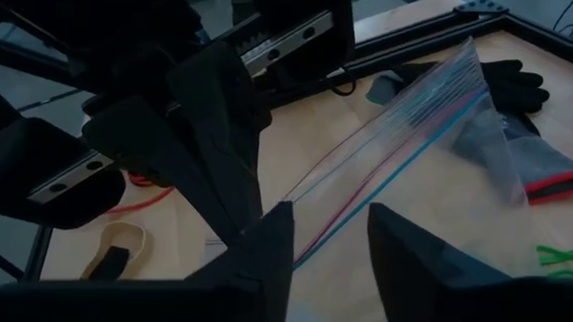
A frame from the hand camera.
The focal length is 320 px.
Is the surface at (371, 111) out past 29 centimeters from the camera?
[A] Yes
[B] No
[A]
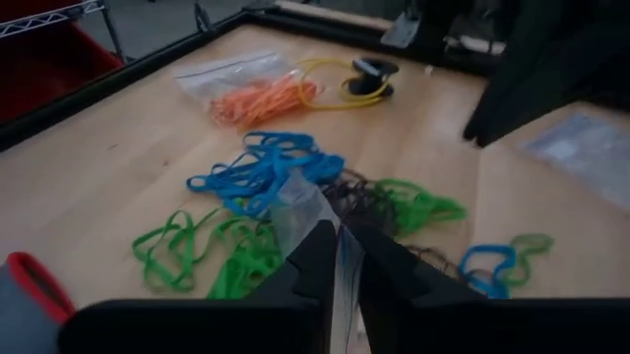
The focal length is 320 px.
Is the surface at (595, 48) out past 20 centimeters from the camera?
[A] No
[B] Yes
[A]
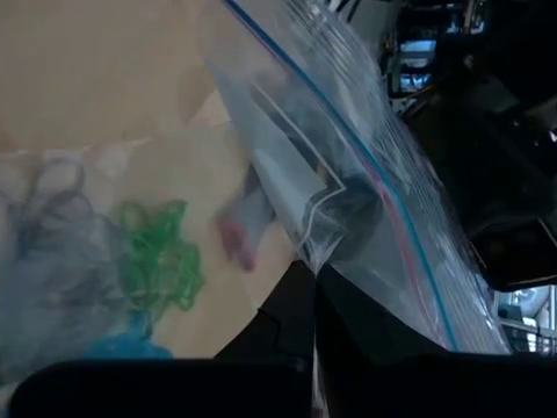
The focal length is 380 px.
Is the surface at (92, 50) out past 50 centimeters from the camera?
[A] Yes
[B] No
[B]
